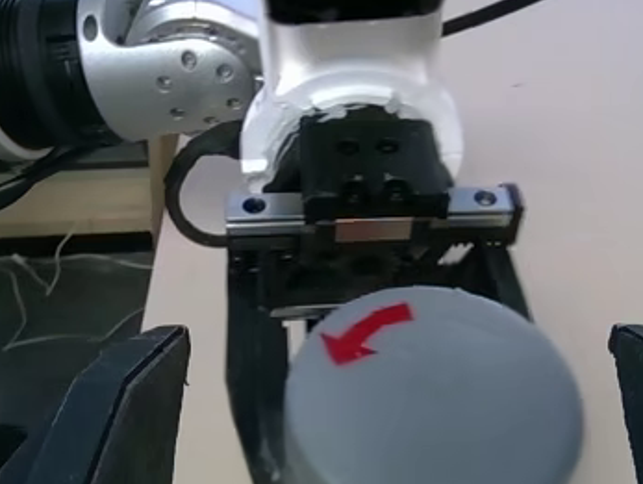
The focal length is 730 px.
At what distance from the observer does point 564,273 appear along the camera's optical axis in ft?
1.303

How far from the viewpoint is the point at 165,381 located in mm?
110

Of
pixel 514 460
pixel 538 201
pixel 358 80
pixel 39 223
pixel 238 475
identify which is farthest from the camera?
pixel 39 223

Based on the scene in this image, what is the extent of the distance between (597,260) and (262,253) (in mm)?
281

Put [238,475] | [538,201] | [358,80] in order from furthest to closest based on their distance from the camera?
[538,201]
[238,475]
[358,80]

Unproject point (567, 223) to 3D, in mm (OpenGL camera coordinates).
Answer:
(146, 11, -429)

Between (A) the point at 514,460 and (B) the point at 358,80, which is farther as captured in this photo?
(B) the point at 358,80

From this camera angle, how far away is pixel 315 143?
6.98 inches

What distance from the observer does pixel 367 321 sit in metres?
0.137

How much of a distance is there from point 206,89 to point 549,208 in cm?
24.0

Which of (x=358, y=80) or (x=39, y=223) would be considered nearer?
(x=358, y=80)

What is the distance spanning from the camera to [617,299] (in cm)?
38.2

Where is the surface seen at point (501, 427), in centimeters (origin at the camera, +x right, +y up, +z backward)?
(3.0, -3.1, -12.0)

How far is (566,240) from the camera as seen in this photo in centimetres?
41.7

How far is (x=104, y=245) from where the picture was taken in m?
1.439

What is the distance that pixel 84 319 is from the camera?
1.294 metres

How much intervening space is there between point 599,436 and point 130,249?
123.8cm

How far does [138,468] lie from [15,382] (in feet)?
3.971

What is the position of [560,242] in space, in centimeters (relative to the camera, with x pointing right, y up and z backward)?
(13.7, 0.0, -41.6)

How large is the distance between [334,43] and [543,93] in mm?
360

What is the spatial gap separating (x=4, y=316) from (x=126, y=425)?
132.7 cm

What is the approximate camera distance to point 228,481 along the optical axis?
303 mm
